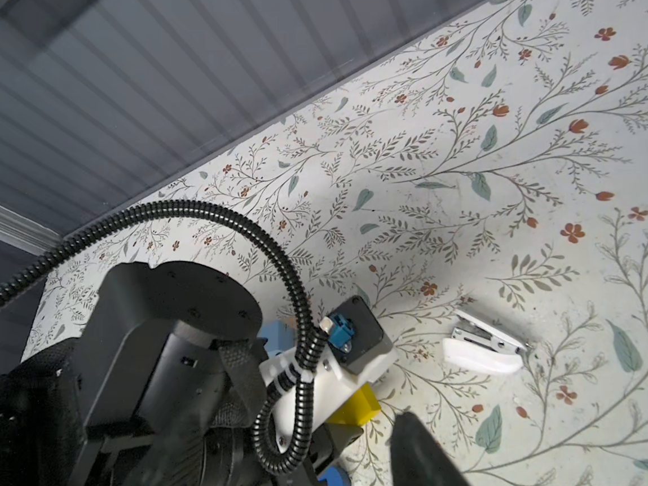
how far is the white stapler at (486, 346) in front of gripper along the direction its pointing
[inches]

6.4

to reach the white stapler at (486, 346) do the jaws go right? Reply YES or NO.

YES

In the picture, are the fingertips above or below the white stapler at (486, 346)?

below

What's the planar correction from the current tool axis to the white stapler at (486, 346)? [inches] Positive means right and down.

(6.1, 5.3)

